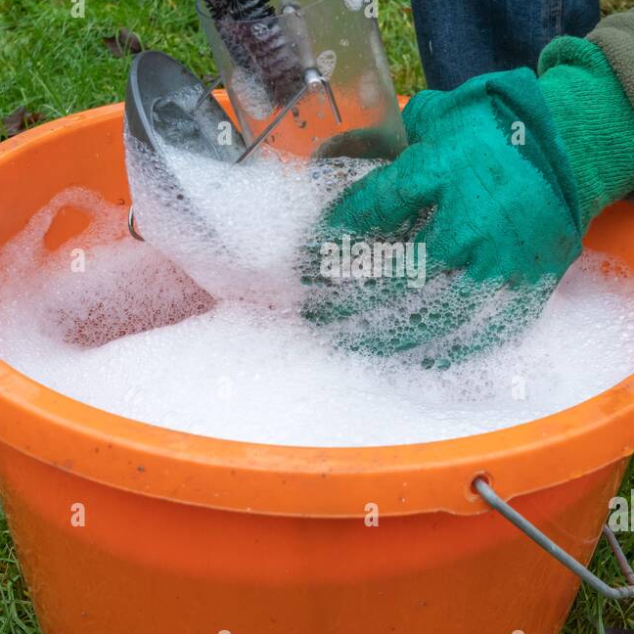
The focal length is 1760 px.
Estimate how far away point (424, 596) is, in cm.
74.2
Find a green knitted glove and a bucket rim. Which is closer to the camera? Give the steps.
Green knitted glove: pixel (481, 206), depth ≈ 78.4 cm
Bucket rim: pixel (294, 467), depth ≈ 67.6 cm
Compare the depths: 67.6 < 78.4
Answer: bucket rim
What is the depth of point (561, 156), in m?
0.80
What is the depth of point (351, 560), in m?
0.72
